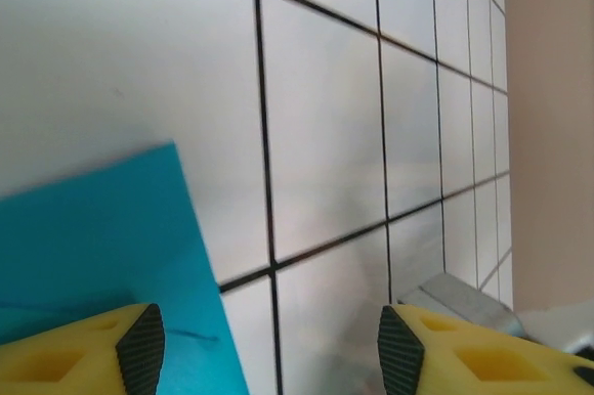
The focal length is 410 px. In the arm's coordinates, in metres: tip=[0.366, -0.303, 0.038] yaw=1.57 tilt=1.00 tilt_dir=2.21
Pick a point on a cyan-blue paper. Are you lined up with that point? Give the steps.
Cyan-blue paper: at (92, 244)
Spot straight below the gripper: (186, 302)
Error right in the picture ~ -0.029 m
Error up in the picture ~ 0.019 m
Picture right, in the arm's axes = (cos(yaw), sin(yaw)) = (cos(1.57), sin(1.57)) = (0.001, 1.000)
Picture up, in the arm's axes = (-sin(yaw), cos(yaw)) = (-1.000, 0.001)
Move = error right * picture right + error up * picture up = -0.029 * (0.001, 1.000) + 0.019 * (-1.000, 0.001) = (-0.019, -0.029) m
Target = tip + move = (0.366, -0.303) + (-0.019, -0.029) = (0.347, -0.332) m
Distance to move = sqrt((-0.019)**2 + (-0.029)**2) = 0.035 m
Lined up (within 0.02 m)? 0.035 >= 0.02, so no
